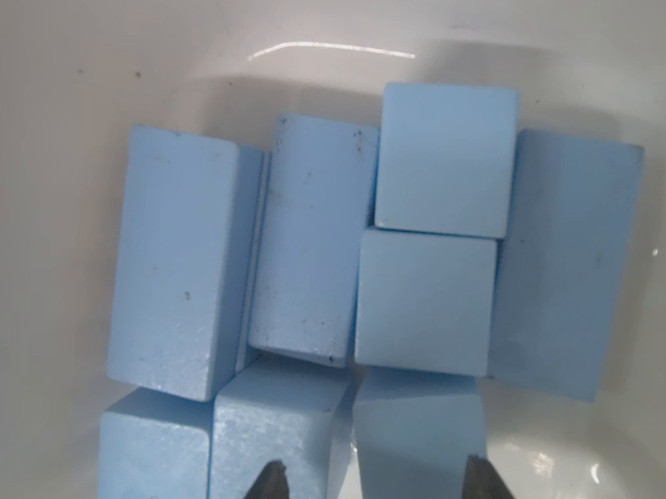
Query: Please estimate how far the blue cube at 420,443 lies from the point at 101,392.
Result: Around 9.1 centimetres.
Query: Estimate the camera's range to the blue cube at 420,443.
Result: Around 10.7 centimetres.
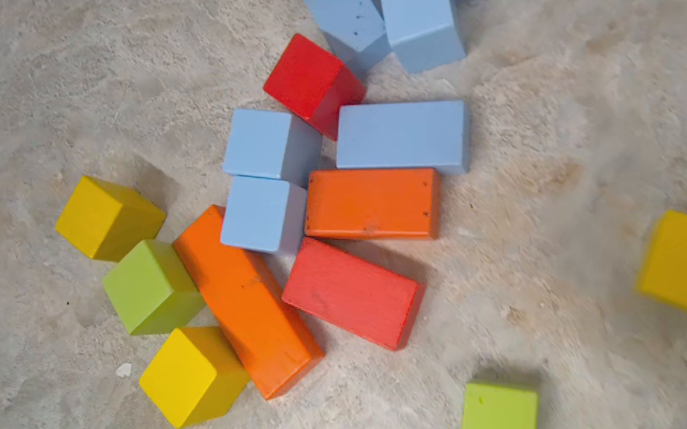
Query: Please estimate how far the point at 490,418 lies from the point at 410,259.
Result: Around 7.6 centimetres.
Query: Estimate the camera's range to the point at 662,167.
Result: Around 19.3 centimetres.
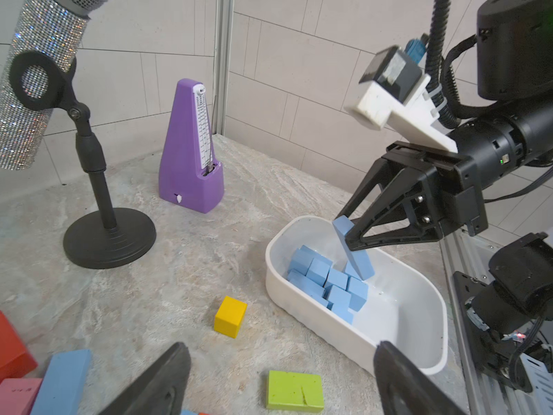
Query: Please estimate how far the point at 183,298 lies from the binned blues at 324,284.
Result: Around 19.5 centimetres.
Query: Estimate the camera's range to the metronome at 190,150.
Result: Around 38.8 centimetres.
